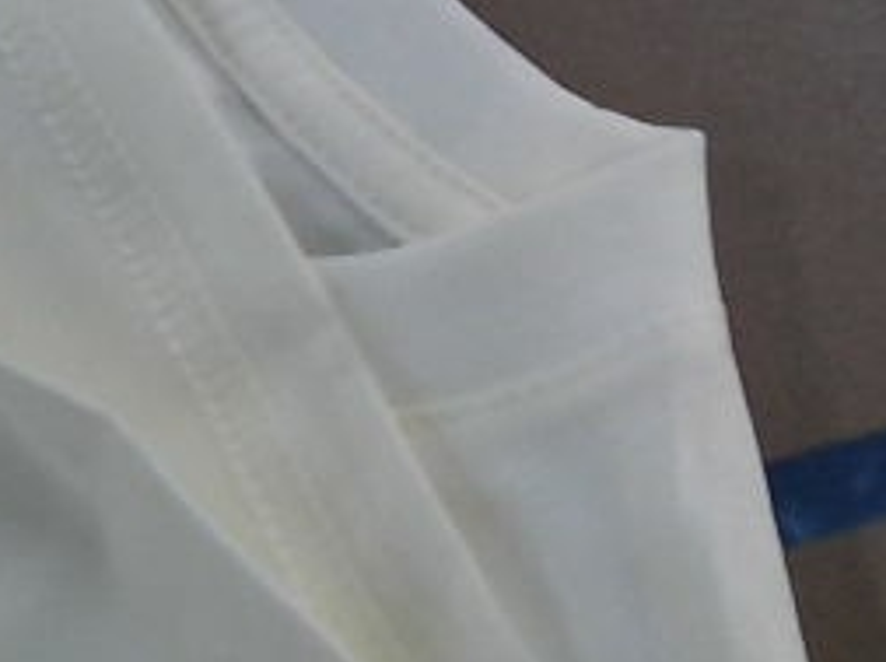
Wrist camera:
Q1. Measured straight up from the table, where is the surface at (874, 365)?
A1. Roughly 0.000 m.

